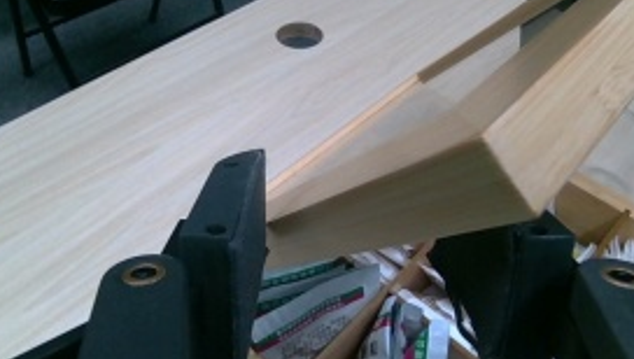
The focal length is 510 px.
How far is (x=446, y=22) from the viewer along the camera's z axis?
0.557 m

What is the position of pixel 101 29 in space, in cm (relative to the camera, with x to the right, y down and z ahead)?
(-69.2, -48.3, 160.1)

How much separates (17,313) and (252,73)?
0.283 meters

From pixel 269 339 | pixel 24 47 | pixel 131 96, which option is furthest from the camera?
pixel 24 47

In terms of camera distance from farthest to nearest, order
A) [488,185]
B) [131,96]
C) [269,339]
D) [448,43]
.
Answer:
1. [448,43]
2. [131,96]
3. [269,339]
4. [488,185]

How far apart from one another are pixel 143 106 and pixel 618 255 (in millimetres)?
383

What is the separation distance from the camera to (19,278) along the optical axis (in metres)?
0.336

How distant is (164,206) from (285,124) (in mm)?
127

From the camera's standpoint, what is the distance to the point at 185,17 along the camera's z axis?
5.451 feet

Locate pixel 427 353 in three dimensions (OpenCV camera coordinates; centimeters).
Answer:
(5.1, 8.1, 23.7)

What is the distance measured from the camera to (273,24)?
54.4 cm

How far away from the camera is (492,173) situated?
0.205 ft

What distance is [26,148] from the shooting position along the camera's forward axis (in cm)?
41.4

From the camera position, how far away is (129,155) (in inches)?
16.26

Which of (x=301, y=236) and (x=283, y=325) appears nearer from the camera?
(x=301, y=236)

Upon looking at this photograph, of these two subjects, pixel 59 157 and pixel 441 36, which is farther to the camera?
pixel 441 36

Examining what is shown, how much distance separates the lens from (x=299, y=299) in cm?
23.7

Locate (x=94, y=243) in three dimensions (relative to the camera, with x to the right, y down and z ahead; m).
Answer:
(-0.157, 0.045, 0.356)

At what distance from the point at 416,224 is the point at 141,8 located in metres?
1.815

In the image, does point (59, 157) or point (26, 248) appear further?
point (59, 157)

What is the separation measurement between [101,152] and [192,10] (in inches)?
55.29

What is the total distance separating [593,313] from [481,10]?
22.52 inches

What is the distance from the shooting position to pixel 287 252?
14.0 cm
